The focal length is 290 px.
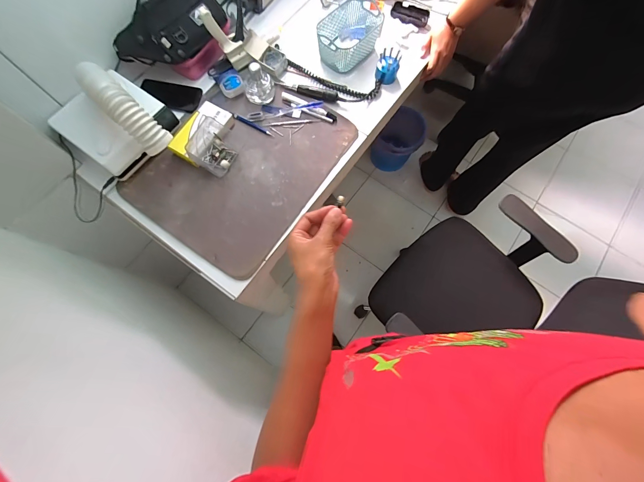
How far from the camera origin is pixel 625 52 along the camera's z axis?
2.170 ft

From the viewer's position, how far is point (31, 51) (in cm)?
62.4

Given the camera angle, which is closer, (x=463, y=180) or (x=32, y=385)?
(x=32, y=385)

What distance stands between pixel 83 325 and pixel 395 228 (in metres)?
1.27

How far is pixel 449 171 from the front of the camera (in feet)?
4.97

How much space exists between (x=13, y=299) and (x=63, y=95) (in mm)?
477

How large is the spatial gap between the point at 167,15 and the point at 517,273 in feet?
4.16

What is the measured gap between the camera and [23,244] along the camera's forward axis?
0.67 meters

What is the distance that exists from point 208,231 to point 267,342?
0.80 metres

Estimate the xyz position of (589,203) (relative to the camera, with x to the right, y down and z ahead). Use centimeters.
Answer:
(145.0, -20.2, 157.7)

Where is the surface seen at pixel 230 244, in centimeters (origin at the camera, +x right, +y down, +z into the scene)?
(-20.2, 0.8, 64.3)

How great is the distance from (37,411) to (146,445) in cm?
17.3

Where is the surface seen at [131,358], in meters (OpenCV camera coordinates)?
(-0.421, 0.260, 0.643)

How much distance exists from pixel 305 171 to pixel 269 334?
87.1 centimetres

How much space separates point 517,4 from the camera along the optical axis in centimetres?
112.2

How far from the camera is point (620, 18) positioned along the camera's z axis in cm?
61.5

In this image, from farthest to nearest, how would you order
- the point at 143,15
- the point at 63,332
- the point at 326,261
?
the point at 143,15 → the point at 63,332 → the point at 326,261

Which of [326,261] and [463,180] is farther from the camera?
[463,180]

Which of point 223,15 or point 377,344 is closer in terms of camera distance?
point 377,344

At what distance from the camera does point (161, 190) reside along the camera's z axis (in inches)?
26.60

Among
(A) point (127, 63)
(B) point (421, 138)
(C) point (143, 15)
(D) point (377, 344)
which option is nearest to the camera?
(D) point (377, 344)

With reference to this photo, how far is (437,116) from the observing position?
1.73 m

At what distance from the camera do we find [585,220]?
154.5 centimetres
